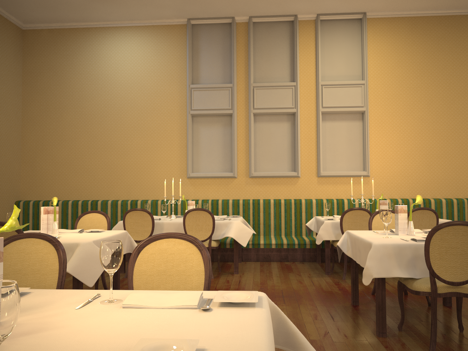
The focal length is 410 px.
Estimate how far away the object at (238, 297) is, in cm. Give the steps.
Edges: (214, 296), (258, 297)
Actual size: about 16.3 cm
Size in pixels = sqrt((258 - 214)^2 + (297 - 296)^2) = 44 px
Distance from the camera = focal length * actual size / size in pixels = 410 * 16.3 / 44 = 151.9 cm
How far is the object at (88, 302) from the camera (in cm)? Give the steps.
Edges: (76, 309), (100, 293)
Actual size: about 10.8 cm
Size in pixels = sqrt((100 - 76)^2 + (309 - 293)^2) = 29 px
Distance from the camera = focal length * actual size / size in pixels = 410 * 10.8 / 29 = 152.7 cm
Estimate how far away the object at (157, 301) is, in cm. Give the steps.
Edges: (125, 299), (201, 299)
Actual size: about 28.3 cm
Size in pixels = 201 - 125 = 76 px
Distance from the camera = focal length * actual size / size in pixels = 410 * 28.3 / 76 = 152.7 cm
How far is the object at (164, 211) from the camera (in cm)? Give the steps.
Edges: (163, 204), (163, 219)
Actual size: about 23.3 cm
Size in pixels = 219 - 204 = 15 px
Distance from the camera = focal length * actual size / size in pixels = 410 * 23.3 / 15 = 636.9 cm
